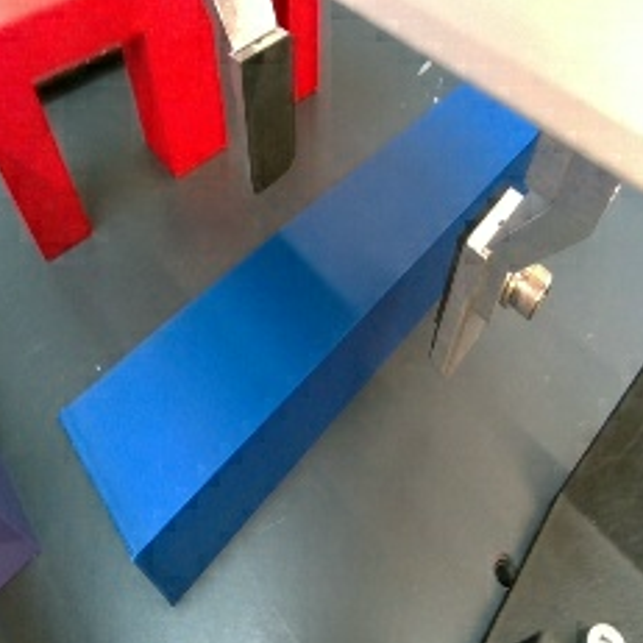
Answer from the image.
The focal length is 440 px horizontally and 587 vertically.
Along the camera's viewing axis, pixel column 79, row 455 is 10 cm out.
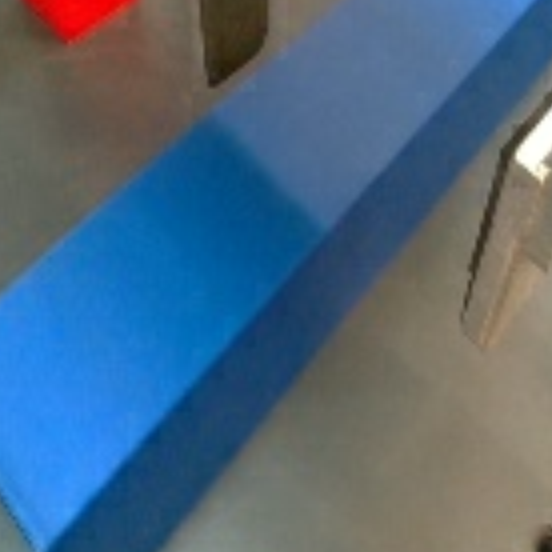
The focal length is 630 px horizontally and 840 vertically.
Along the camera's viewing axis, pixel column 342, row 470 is 14 cm out.
